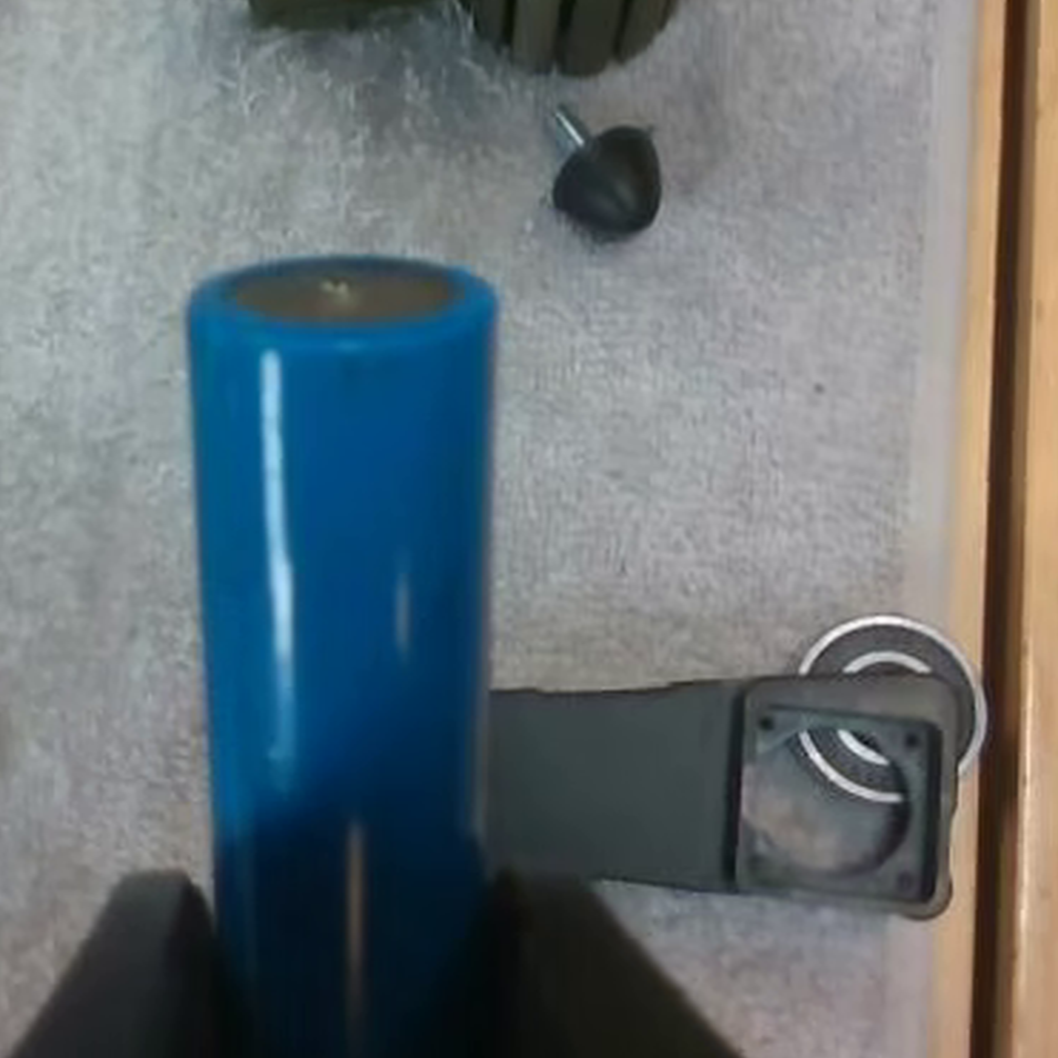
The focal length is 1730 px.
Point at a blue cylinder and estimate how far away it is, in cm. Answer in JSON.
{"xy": [340, 372], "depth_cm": 7.7}
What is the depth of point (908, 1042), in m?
0.290
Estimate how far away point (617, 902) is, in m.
0.298
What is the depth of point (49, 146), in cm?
33.2
